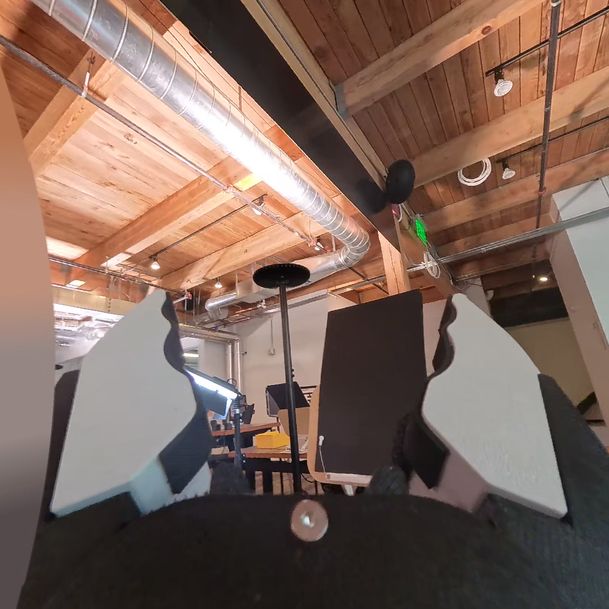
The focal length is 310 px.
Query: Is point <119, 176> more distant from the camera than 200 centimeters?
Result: Yes
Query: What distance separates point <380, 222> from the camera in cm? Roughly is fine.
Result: 275
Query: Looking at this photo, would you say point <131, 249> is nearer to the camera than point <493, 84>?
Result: No
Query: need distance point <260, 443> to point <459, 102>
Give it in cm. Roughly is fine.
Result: 343
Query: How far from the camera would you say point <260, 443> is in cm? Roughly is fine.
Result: 259
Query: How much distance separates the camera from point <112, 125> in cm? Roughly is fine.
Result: 275
